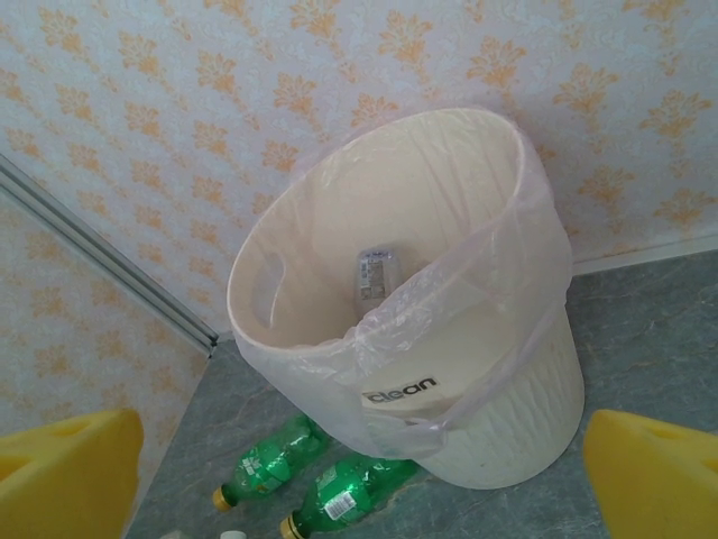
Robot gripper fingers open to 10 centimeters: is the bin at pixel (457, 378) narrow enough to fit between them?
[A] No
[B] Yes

A

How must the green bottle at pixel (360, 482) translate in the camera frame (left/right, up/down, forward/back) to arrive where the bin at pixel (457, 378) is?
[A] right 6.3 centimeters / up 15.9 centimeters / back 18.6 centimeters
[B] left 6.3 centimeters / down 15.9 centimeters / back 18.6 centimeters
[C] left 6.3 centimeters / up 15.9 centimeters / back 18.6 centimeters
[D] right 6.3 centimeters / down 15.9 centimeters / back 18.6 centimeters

A

